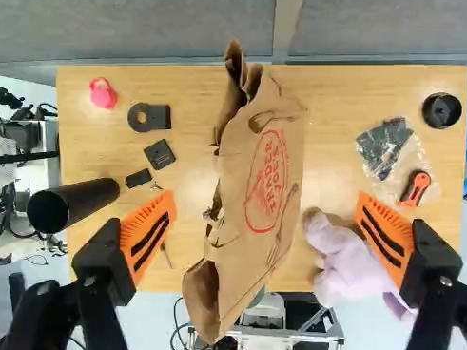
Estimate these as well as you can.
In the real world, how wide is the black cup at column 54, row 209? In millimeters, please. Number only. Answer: 75
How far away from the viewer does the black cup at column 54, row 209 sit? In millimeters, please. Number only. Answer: 473
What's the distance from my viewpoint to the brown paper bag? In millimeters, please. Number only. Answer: 366
